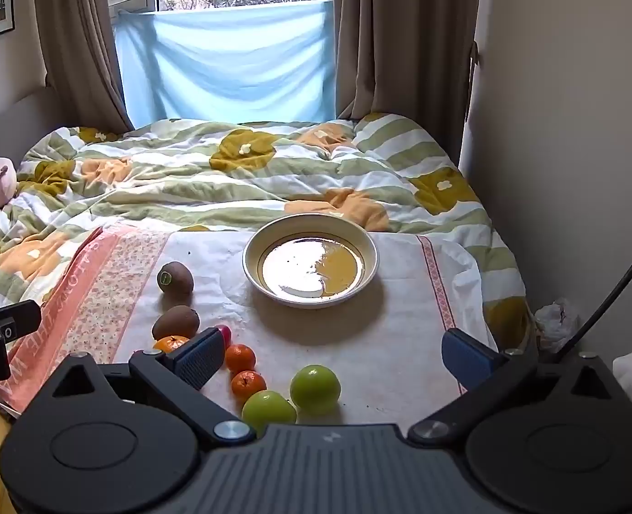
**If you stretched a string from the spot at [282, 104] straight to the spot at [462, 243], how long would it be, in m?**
roughly 1.214 metres

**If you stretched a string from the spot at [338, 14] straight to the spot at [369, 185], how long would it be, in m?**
roughly 0.802 metres

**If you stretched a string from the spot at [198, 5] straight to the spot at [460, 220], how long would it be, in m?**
roughly 1.558 metres

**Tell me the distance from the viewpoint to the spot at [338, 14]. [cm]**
roughly 114.7 centimetres

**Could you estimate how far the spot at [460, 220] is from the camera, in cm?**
roughly 85.5 centimetres

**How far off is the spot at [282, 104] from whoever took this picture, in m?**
roughly 1.591 metres

